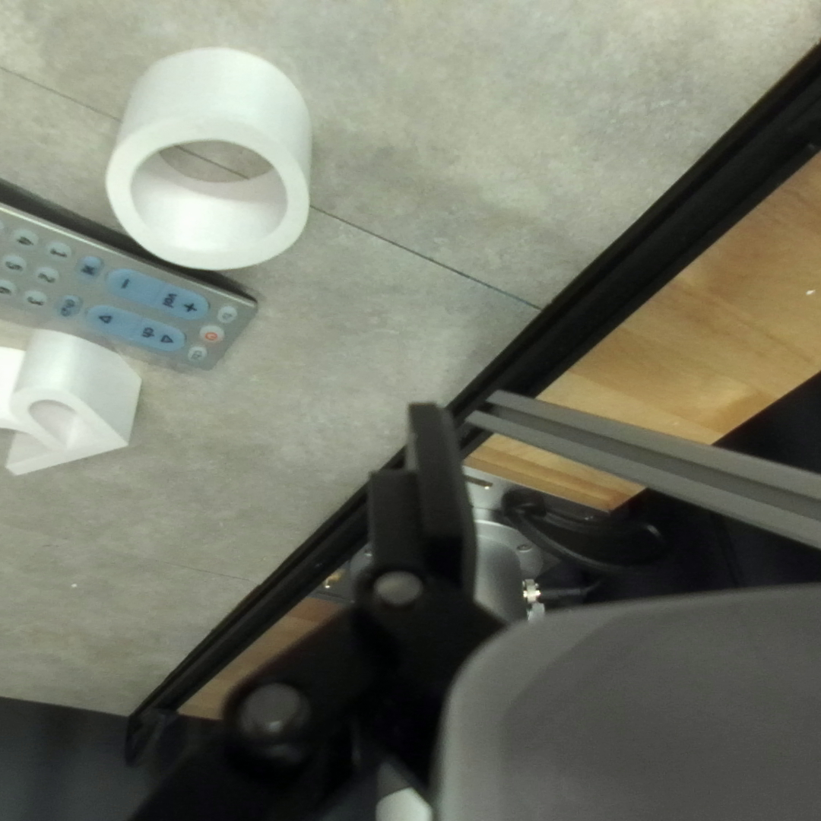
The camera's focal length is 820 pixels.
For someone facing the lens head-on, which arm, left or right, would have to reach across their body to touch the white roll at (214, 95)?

left

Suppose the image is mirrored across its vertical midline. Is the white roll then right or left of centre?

right

